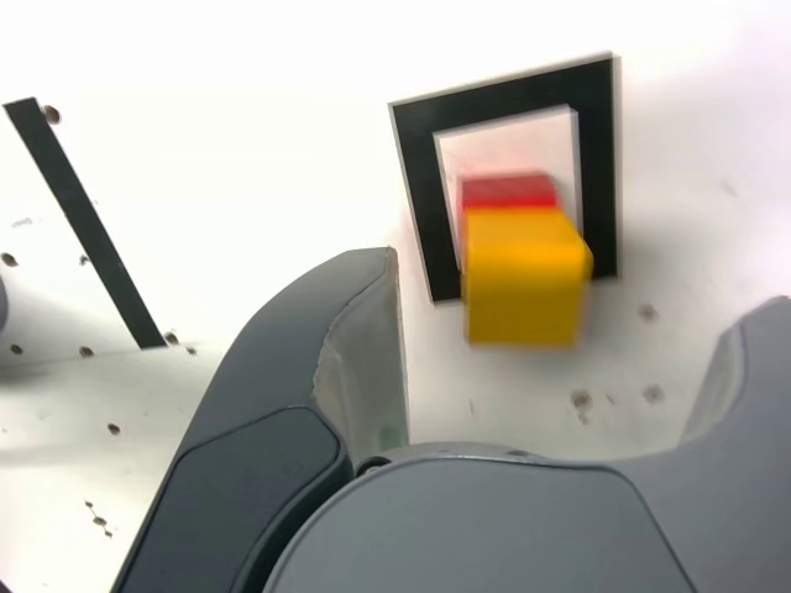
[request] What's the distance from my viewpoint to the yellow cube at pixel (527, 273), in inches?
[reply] 6.5
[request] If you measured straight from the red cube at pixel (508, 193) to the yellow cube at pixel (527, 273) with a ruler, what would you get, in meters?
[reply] 0.053
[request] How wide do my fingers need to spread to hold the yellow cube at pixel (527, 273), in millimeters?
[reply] 42
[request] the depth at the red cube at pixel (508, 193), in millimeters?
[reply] 203
